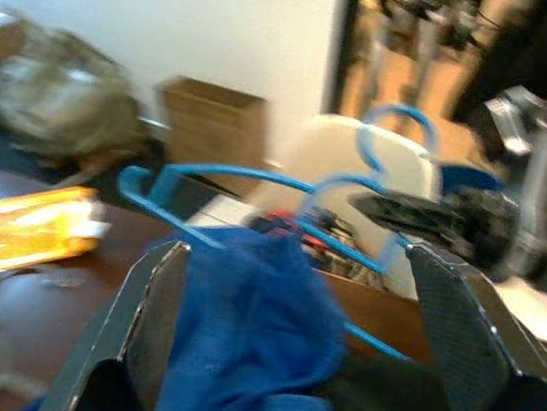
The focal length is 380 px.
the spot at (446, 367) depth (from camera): 3.4 inches
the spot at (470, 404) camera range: 3.0 inches
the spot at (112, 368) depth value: 2.6 inches
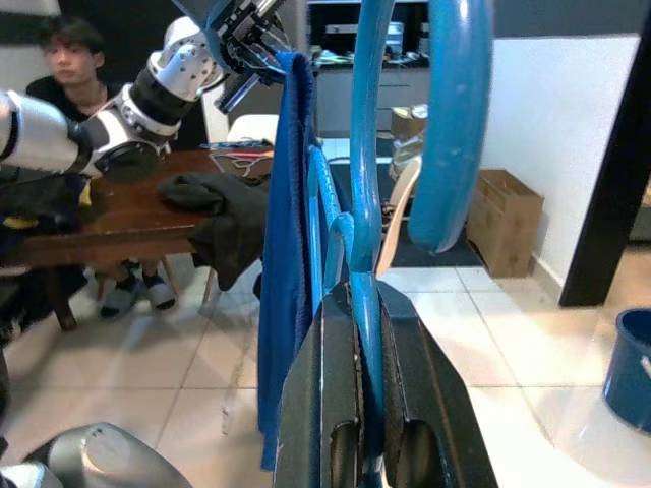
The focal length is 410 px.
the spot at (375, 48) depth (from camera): 3.6 inches
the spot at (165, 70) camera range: 15.2 inches
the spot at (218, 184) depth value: 36.1 inches
